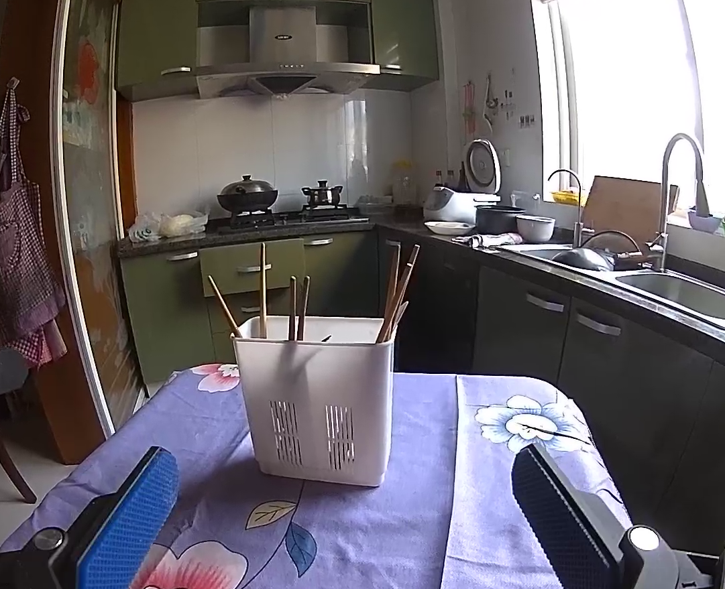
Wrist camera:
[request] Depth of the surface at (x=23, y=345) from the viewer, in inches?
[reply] Approximately 43.4 in.
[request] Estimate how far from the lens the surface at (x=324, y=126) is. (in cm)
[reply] Maybe 238.7 cm.
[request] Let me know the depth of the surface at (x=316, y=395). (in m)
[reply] That's 0.348 m.
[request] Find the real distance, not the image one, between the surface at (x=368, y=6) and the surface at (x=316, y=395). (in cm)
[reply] Approximately 232.5 cm.
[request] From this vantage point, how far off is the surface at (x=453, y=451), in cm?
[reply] I'd say 42.5 cm.
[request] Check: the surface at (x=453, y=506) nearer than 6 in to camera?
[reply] Nope
